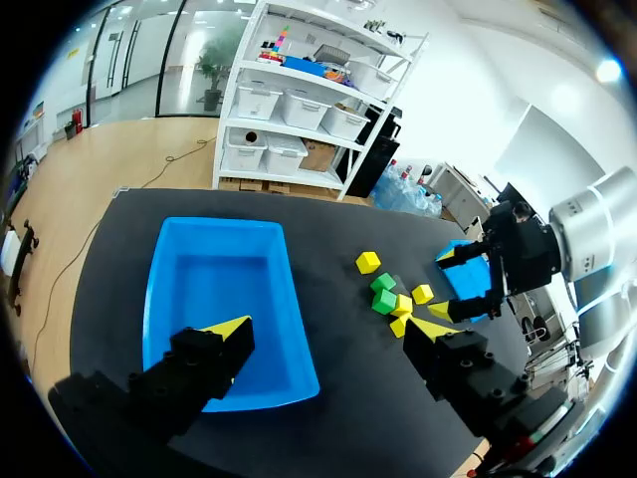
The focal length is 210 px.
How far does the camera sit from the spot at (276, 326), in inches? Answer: around 10.3 in
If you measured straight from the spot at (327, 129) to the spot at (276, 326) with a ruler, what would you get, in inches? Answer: around 60.7 in
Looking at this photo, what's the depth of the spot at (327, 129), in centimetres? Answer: around 144.8 cm
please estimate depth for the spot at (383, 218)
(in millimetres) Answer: around 567 mm
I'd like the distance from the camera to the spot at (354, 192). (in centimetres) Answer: around 204.9 cm
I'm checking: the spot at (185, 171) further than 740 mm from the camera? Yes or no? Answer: yes
